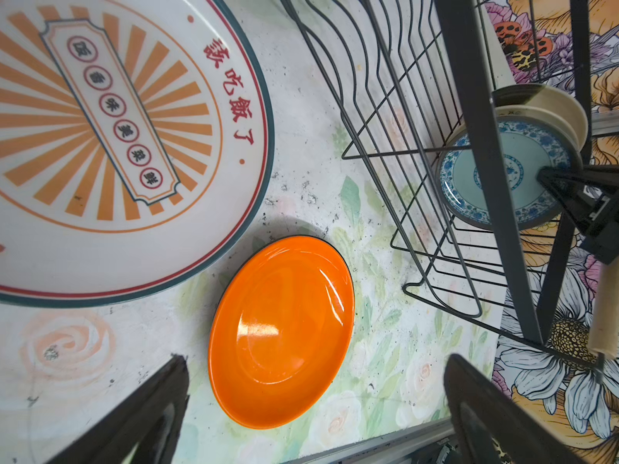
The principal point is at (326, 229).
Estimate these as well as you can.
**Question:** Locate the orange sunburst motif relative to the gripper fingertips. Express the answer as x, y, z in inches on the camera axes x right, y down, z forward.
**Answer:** [-5.1, -3.1, 1.1]

